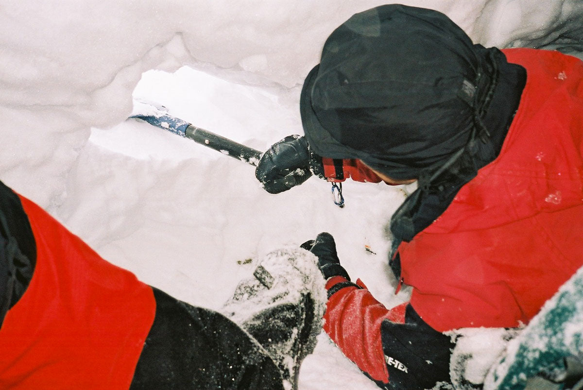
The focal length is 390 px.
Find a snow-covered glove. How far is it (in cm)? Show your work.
Pixel: (285, 164)
Edges: (262, 185), (307, 146)
Size in pixels = sqrt((307 - 262)^2 + (185 - 146)^2) = 60 px
Physical size: about 14.7 cm
Depth = focal length * physical size / size in pixels = 390 * 14.7 / 60 = 95.5 cm
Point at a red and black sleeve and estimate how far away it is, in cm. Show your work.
Pixel: (385, 338)
Edges: (326, 285), (448, 381)
Size in pixels = sqrt((448 - 326)^2 + (381 - 285)^2) = 155 px
Physical size: about 28.2 cm
Depth = focal length * physical size / size in pixels = 390 * 28.2 / 155 = 71.0 cm
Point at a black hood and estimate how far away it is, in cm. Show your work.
Pixel: (410, 104)
Edges: (324, 45), (492, 159)
Size in pixels = sqrt((492 - 324)^2 + (159 - 45)^2) = 203 px
Physical size: about 26.7 cm
Depth = focal length * physical size / size in pixels = 390 * 26.7 / 203 = 51.3 cm
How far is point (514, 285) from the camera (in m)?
0.58
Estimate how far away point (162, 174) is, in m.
1.04
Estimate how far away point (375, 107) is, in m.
0.49
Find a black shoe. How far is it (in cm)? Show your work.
Pixel: (282, 307)
Edges: (281, 250), (285, 381)
Size in pixels = sqrt((285 - 281)^2 + (381 - 250)^2) = 131 px
Physical size: about 22.6 cm
Depth = focal length * physical size / size in pixels = 390 * 22.6 / 131 = 67.3 cm
